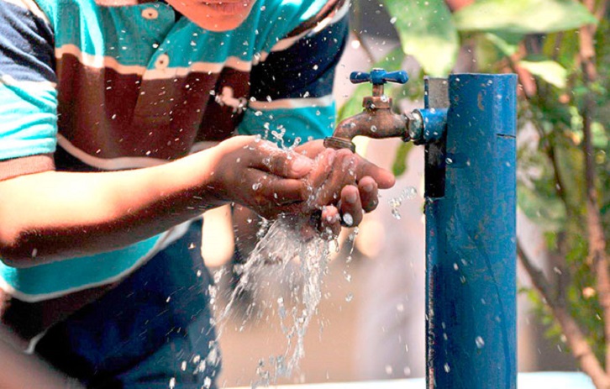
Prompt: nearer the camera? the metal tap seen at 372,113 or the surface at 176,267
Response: The metal tap seen at 372,113.

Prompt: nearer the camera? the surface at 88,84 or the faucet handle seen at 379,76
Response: The faucet handle seen at 379,76.

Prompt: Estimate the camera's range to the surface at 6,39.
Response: 1.48 m.

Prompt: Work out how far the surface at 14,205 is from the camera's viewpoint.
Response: 1.46 m.

